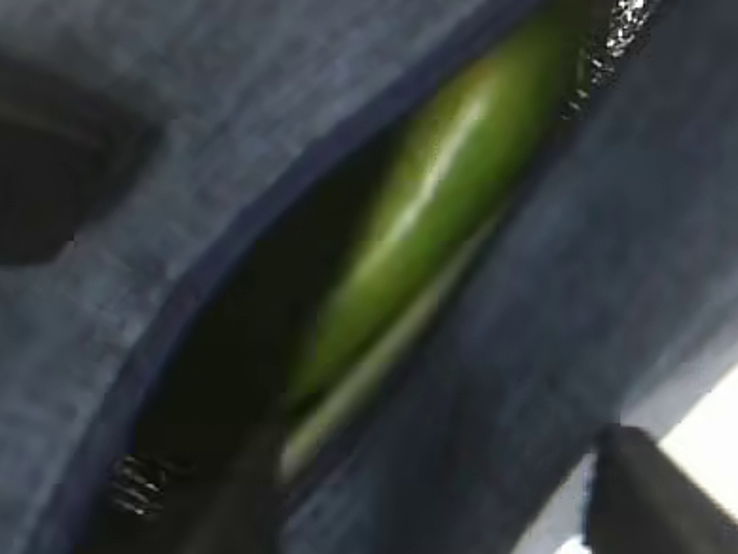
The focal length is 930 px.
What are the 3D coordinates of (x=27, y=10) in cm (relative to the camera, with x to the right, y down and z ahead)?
(-3.3, -2.6, 9.6)

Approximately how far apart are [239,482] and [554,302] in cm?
4.3

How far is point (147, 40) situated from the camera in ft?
0.308

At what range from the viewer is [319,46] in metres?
0.093

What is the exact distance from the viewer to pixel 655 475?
10.0cm

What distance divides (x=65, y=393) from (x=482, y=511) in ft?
0.174

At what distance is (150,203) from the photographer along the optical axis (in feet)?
0.312

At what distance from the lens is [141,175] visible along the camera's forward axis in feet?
0.311

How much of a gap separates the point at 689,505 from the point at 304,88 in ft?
0.188

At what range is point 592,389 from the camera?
0.377 feet

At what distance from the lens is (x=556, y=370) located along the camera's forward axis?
4.53 inches

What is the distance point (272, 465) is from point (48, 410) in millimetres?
28

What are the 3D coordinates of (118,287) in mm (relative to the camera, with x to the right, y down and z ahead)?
(-25, 1, 96)

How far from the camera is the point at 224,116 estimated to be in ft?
0.307

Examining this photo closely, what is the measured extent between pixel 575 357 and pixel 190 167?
0.052 meters

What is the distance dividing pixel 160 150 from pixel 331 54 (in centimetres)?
1.9

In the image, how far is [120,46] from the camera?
9.4cm

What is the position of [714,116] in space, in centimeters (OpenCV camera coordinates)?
(4.1, -1.9, 10.8)
